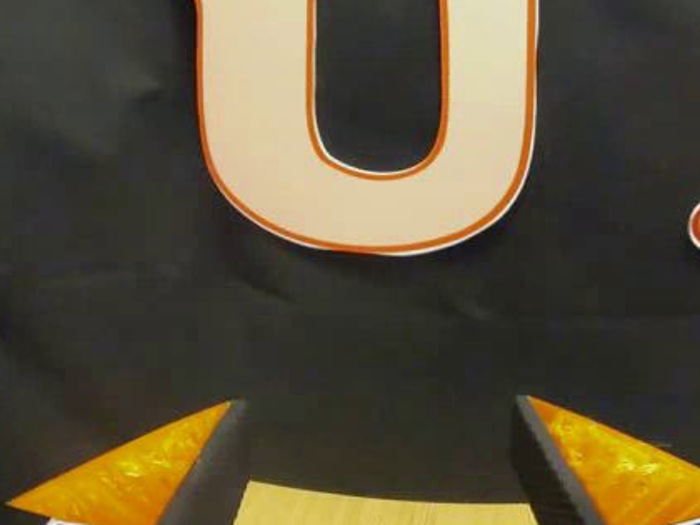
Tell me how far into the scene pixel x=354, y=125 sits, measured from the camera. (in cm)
Approximately 42 centimetres.
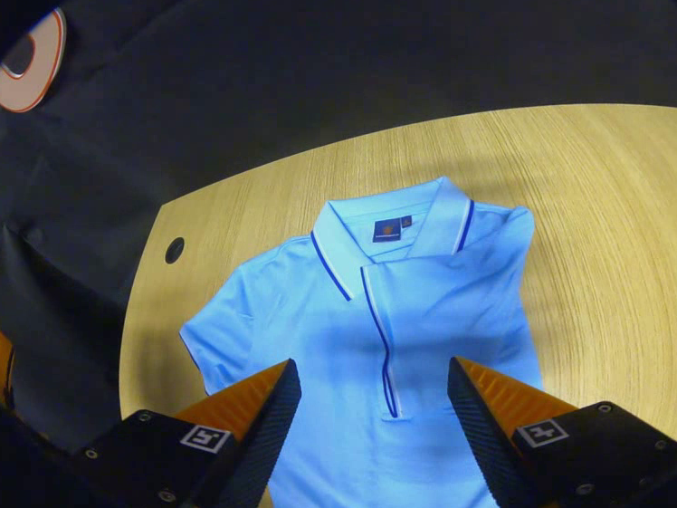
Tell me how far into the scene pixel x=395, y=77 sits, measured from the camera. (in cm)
Approximately 27 centimetres.
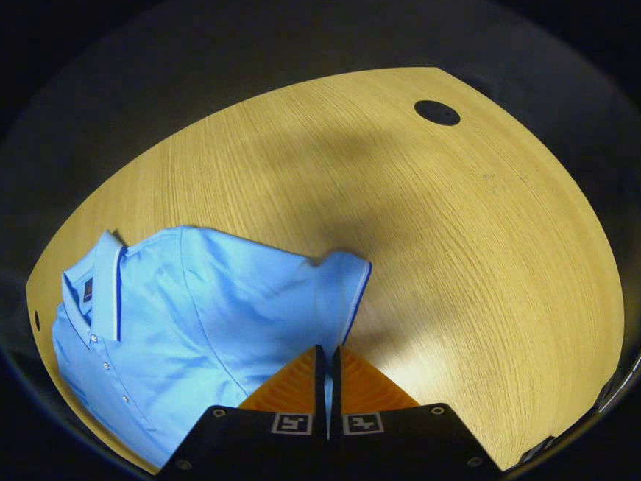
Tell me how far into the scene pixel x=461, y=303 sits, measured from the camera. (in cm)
Approximately 13 centimetres.
